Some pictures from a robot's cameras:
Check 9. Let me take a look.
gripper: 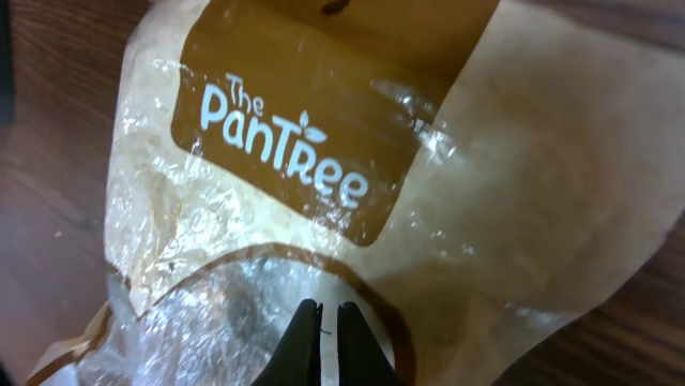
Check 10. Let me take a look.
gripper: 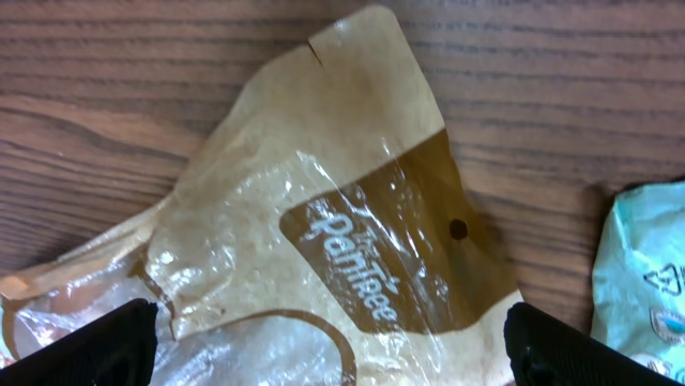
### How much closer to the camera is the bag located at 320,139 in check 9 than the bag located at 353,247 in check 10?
0.036 metres

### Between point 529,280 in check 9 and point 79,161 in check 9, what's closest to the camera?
point 529,280 in check 9

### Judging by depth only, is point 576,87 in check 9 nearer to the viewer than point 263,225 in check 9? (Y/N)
Y

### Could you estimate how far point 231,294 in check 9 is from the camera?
~0.104 metres

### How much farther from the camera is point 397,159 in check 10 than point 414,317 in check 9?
0.029 metres

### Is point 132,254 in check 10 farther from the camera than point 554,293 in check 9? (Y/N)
Y

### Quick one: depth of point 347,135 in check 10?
~0.111 metres

